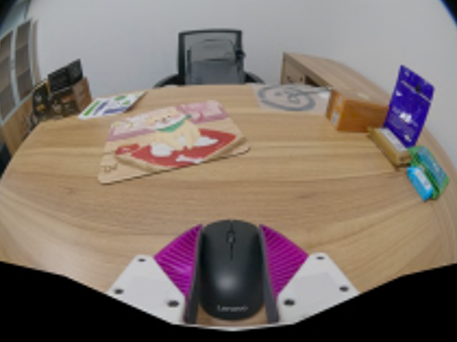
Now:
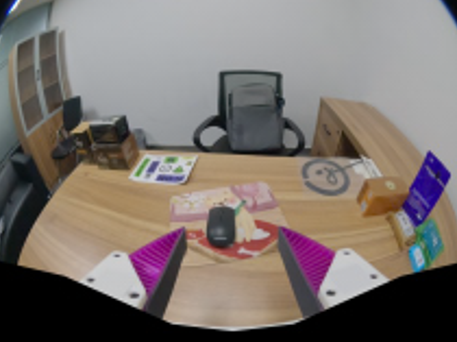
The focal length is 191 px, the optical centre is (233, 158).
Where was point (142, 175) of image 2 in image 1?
[91, 113]
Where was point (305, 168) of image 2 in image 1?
[262, 91]
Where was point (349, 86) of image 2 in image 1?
[314, 47]
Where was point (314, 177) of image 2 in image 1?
[272, 97]
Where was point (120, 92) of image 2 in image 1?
[85, 69]
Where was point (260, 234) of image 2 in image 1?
[205, 141]
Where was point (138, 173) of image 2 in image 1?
[87, 112]
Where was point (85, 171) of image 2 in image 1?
[42, 125]
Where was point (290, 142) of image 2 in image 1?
hidden
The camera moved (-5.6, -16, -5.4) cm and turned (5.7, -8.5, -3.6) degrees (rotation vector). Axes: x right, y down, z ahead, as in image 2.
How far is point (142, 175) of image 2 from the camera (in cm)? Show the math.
Same point in image 1: (91, 113)
Lens distortion: too large to triangulate
Depth ≈ 54.9 cm
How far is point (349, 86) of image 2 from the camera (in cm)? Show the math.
Same point in image 1: (314, 47)
Lens distortion: too large to triangulate
Depth ≈ 143.1 cm
